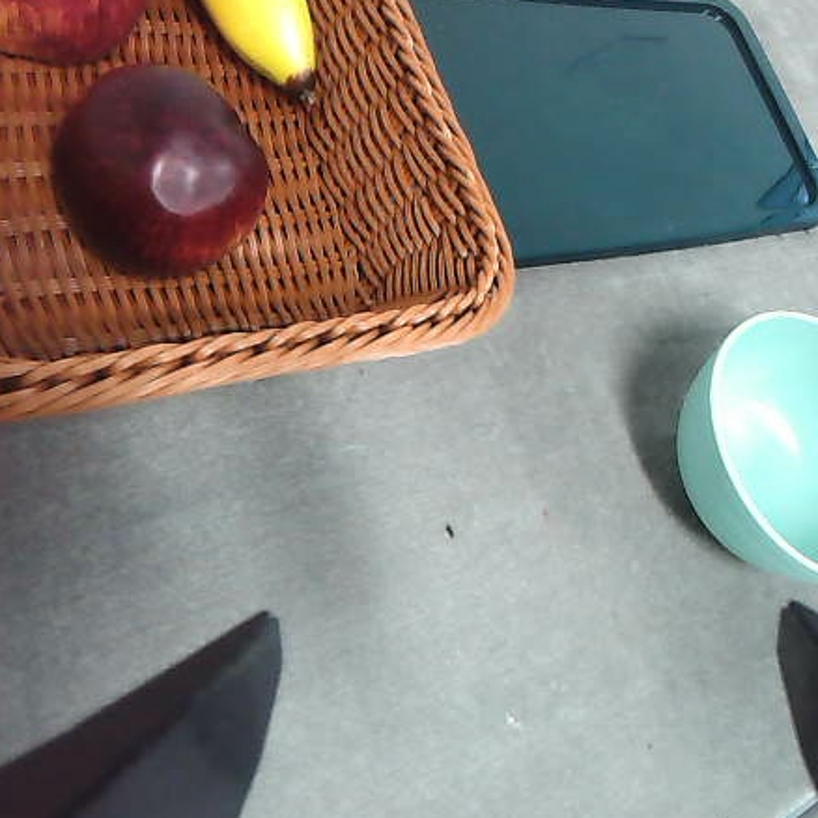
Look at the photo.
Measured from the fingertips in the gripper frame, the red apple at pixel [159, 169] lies 11.0 cm left, 5.4 cm up and 15.4 cm forward.
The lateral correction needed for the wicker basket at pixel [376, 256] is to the left.
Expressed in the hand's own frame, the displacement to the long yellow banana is 10.2 cm left, 10.4 cm up and 24.3 cm forward.
